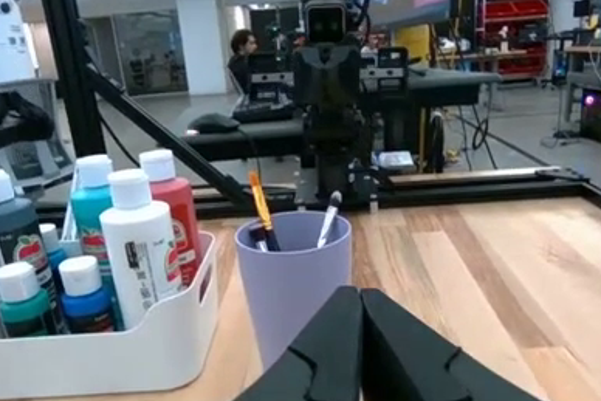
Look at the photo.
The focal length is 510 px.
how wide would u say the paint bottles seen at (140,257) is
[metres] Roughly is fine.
0.05 m

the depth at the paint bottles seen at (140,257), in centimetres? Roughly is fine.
36 cm

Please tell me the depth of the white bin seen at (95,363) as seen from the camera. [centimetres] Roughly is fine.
38 cm

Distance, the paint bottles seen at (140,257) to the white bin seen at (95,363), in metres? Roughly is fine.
0.09 m

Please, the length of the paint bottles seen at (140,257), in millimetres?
98 mm

